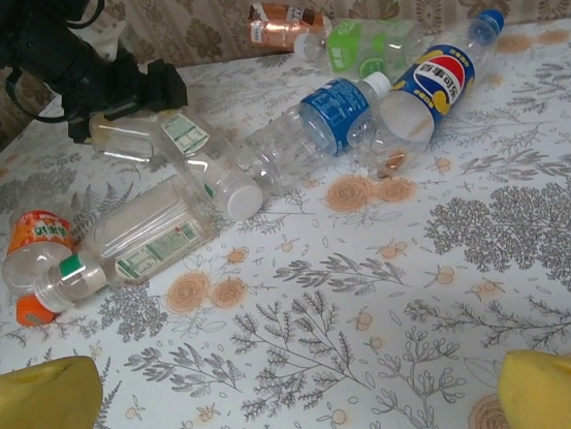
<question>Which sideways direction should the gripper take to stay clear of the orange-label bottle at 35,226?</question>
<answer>right</answer>
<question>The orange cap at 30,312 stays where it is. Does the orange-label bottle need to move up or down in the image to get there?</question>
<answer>down</answer>
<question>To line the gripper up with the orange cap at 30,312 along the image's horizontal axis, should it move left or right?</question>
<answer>left</answer>
